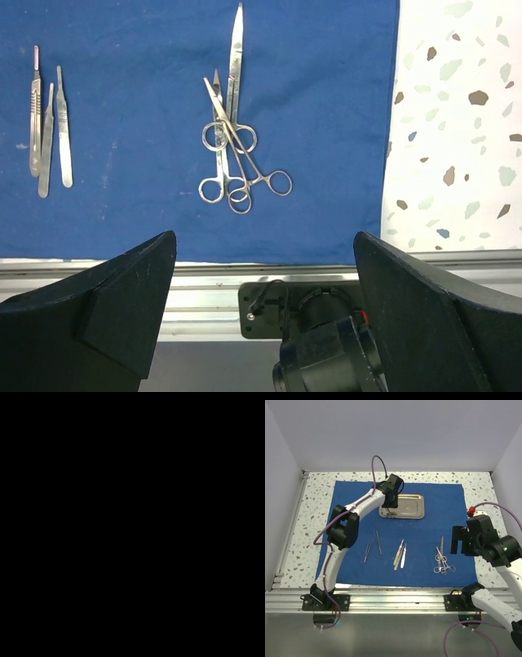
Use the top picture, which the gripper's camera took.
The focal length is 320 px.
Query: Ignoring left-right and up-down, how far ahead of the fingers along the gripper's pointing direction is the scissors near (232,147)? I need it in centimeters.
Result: 17.0cm more.
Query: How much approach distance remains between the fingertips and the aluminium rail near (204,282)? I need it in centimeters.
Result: 8.7cm along the approach axis.
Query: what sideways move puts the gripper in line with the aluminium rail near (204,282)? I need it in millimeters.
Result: Should be 73mm to the left.
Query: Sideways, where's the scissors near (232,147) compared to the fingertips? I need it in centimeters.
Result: Roughly 3.4cm to the left.
